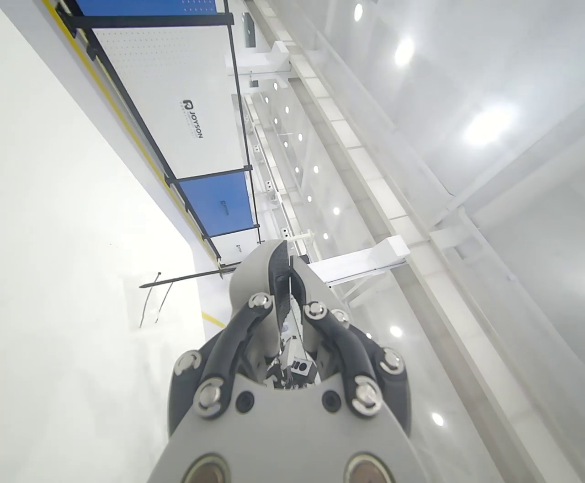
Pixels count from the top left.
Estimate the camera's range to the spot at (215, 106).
Approximately 5.2 feet.
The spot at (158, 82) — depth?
Approximately 4.6 feet.
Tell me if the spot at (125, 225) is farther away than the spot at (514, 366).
No.
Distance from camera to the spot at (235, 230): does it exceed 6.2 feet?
Yes.
